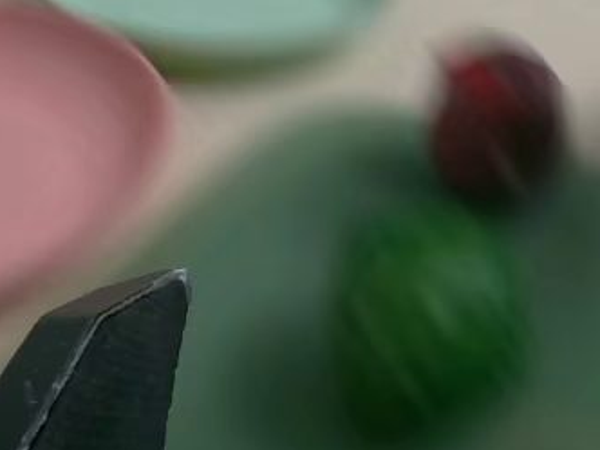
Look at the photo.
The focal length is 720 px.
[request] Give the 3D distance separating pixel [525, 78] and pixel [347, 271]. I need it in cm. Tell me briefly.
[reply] The distance from pixel [525, 78] to pixel [347, 271] is 11.1 cm.
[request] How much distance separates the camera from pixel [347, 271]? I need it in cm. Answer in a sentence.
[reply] From the viewpoint of this photo, pixel [347, 271] is 18.1 cm away.
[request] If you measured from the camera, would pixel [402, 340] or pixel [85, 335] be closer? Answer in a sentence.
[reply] In this photo, of pixel [402, 340] and pixel [85, 335], the one closer to the camera is pixel [85, 335].
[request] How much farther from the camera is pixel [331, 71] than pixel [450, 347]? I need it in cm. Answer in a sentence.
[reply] The depth of pixel [331, 71] exceeds that of pixel [450, 347] by 18.8 cm.
